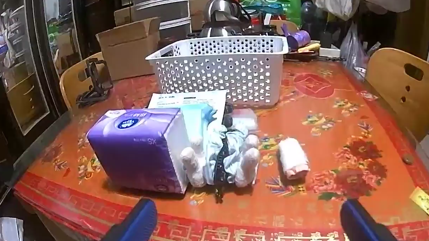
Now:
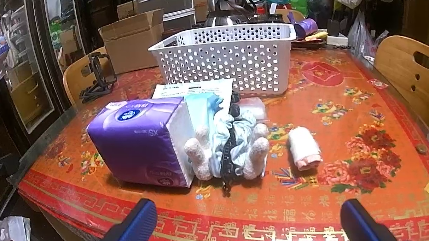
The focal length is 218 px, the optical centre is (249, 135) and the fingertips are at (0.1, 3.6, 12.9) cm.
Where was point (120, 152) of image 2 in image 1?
[119, 158]
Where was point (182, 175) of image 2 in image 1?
[177, 182]
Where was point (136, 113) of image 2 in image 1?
[135, 122]
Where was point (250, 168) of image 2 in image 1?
[242, 176]
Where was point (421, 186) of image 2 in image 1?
[406, 194]
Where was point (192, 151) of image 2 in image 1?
[188, 159]
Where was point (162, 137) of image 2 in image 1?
[160, 146]
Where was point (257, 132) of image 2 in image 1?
[248, 143]
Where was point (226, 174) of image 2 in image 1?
[219, 182]
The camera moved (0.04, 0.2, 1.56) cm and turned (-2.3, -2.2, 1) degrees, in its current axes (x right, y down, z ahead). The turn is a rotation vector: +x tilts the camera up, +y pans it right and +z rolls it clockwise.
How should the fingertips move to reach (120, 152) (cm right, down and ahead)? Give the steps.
Same point in image 1: (119, 158)
Lens distortion: too large to triangulate
Depth ≈ 21.7 cm
Right of the camera ≈ -14.8 cm
Down from the camera ≈ 1.9 cm
From the fingertips = (right, down, depth) - fingertips = (-14.8, 1.9, 21.7) - (0.1, 3.6, 12.9) = (-14.9, -1.7, 8.8) cm
Between the fingers? no
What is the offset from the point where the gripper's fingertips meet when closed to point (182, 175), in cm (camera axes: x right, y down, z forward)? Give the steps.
Same point in image 1: (177, 182)
Lens distortion: small
Corrected for the turn = (177, 182) rotated by (2.3, 2.2, -1) degrees = (187, 174)
Shift in x = 187 - 182 = 5 px, too small to triangulate
Depth ≈ 23.4 cm
Right of the camera ≈ -7.6 cm
Down from the camera ≈ 4.5 cm
From the fingertips = (right, down, depth) - fingertips = (-7.6, 4.5, 23.4) - (0.1, 3.6, 12.9) = (-7.7, 0.9, 10.5) cm
Between the fingers? no
